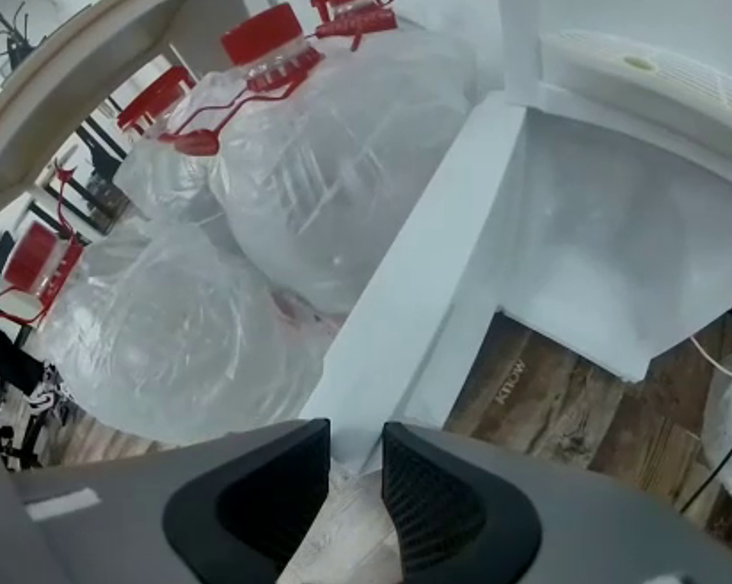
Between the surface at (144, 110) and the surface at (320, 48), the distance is 0.255 m.
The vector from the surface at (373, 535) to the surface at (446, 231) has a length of 0.519 m.
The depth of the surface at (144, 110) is 0.240 m.
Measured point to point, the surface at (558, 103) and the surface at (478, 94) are 0.098 m apart.
